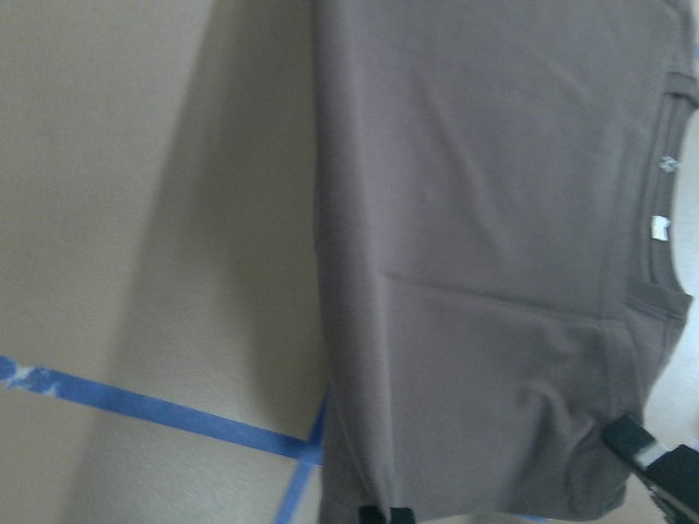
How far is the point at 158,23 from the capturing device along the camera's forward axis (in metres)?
0.219

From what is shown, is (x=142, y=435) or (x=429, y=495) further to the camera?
(x=429, y=495)

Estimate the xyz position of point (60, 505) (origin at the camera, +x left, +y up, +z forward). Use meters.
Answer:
(0.119, -0.100, 0.208)

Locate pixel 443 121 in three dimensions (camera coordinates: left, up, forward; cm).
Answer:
(-5.3, 8.1, 28.6)

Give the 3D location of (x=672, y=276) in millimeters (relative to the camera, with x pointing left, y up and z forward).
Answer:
(-259, -9, 408)

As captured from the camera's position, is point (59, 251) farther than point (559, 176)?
No

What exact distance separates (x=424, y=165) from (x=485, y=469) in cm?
16.9

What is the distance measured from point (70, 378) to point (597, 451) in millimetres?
290

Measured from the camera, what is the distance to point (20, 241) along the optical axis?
198 millimetres

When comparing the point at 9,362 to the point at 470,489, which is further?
the point at 470,489

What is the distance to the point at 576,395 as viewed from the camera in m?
0.316

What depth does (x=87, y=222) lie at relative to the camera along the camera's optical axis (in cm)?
20.9

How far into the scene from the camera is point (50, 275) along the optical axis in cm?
20.3

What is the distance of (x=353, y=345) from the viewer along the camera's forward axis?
187mm

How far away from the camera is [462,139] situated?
0.951 feet

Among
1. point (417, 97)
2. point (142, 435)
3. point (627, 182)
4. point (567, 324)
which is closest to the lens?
point (142, 435)

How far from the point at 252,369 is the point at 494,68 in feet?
0.754

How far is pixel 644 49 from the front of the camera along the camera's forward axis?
15.46 inches

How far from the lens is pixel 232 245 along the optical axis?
239mm

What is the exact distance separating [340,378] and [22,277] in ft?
0.430

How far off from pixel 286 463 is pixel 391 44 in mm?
228

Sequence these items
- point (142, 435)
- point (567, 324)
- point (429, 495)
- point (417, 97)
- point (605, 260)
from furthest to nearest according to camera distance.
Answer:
point (605, 260)
point (567, 324)
point (417, 97)
point (429, 495)
point (142, 435)

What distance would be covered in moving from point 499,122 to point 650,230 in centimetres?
17.9
